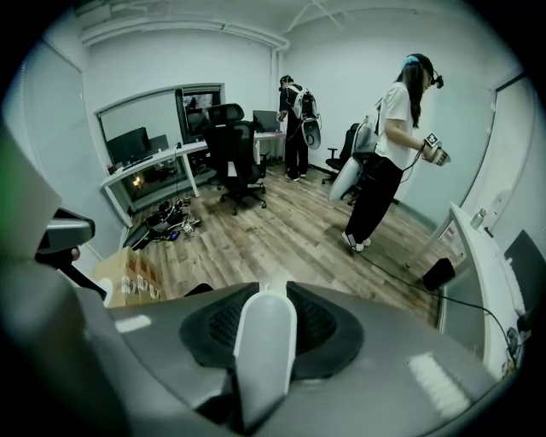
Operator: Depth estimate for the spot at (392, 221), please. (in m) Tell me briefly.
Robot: 1.48 m.
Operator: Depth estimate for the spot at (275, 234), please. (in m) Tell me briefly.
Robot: 1.33 m.
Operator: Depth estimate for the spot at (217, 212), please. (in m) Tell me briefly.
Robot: 1.61 m.
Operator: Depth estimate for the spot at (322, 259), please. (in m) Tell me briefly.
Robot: 1.09 m.
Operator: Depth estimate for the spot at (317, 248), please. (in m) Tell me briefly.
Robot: 1.18 m.
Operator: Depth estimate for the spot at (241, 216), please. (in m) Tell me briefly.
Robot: 1.55 m.
